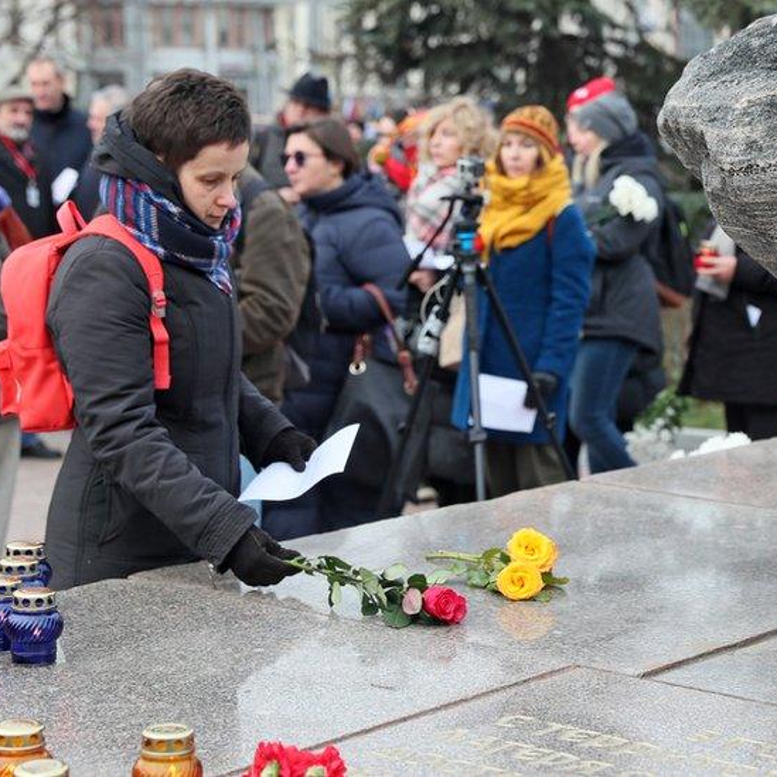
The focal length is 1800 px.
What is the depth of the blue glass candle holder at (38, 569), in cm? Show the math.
Edges: (4, 556), (47, 556)
Real size ≈ 8.7 cm
Size in the image = 47 - 4 = 43 px
Depth = focal length × real size / size in the image = 1800 × 8.7 / 43 = 364.2 cm
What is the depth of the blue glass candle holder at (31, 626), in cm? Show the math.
Edges: (34, 589), (34, 665)
Real size ≈ 14.2 cm
Size in the image = 665 - 589 = 76 px
Depth = focal length × real size / size in the image = 1800 × 14.2 / 76 = 336.3 cm
